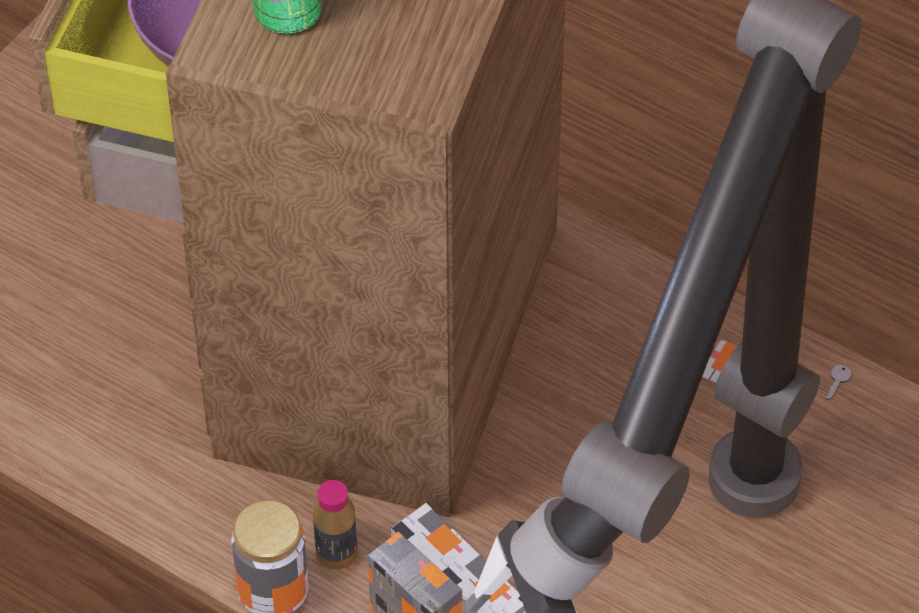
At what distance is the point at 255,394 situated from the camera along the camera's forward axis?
9.639ft

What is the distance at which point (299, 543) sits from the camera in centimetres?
286.9

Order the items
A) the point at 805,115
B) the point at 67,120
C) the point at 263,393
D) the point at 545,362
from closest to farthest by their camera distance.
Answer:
the point at 805,115, the point at 263,393, the point at 545,362, the point at 67,120

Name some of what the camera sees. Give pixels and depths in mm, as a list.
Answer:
- jar [270,558]: 2849 mm

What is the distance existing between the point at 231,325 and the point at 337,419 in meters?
0.157

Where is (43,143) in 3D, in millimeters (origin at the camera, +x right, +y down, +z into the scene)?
(-472, -185, 3319)

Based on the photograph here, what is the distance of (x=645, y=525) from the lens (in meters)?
2.368

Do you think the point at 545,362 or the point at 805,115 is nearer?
the point at 805,115

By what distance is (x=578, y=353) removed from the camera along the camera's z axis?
3.137 meters

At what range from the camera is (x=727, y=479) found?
117.95 inches

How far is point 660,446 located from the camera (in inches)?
93.82

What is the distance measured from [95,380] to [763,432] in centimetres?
72.2

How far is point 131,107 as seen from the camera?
2663 mm

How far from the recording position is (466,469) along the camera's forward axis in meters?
3.023

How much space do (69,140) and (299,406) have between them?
56.1 cm

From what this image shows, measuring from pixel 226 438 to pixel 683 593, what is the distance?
0.496 meters

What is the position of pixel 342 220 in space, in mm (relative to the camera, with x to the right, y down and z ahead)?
(-107, -78, 2669)

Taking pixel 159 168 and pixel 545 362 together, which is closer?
pixel 159 168
